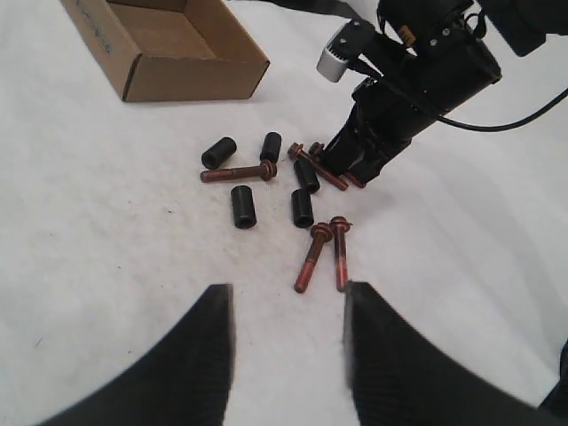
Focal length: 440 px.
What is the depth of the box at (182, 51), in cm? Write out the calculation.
True size ≈ 16.4 cm
Endpoints: (90, 51), (263, 51)
Apparent size = 263 - 90 = 173 px
Distance = focal length × true size / apparent size = 440 × 16.4 / 173 = 41.7 cm
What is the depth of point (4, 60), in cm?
34.8
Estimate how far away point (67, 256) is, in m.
0.270
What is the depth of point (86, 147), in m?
0.331
